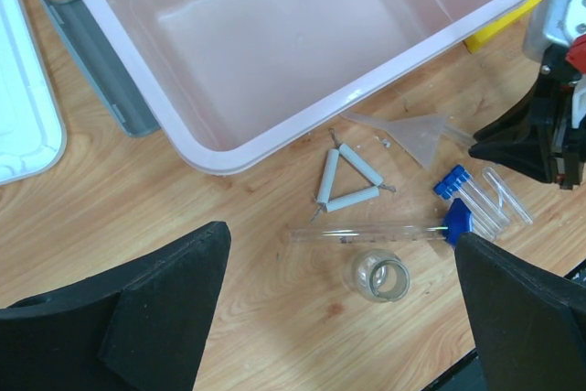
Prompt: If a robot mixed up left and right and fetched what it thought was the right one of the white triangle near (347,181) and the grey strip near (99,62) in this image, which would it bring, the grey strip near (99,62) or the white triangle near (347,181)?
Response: the grey strip

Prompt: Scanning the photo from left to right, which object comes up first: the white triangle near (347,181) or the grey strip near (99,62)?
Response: the grey strip

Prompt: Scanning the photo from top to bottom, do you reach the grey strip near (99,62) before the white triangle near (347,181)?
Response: yes

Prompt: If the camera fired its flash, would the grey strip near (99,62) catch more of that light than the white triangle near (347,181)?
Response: yes

